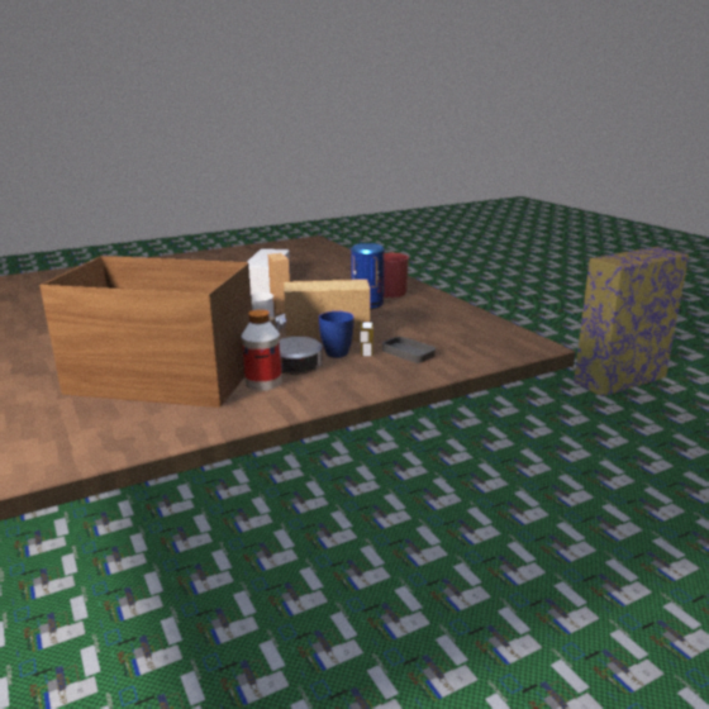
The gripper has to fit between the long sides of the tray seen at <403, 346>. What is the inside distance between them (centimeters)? 4
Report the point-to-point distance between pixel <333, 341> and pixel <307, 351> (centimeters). 6
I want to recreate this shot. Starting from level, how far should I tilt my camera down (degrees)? 23
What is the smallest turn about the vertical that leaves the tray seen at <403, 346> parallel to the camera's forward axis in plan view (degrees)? 47
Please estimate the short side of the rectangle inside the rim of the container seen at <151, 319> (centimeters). 16
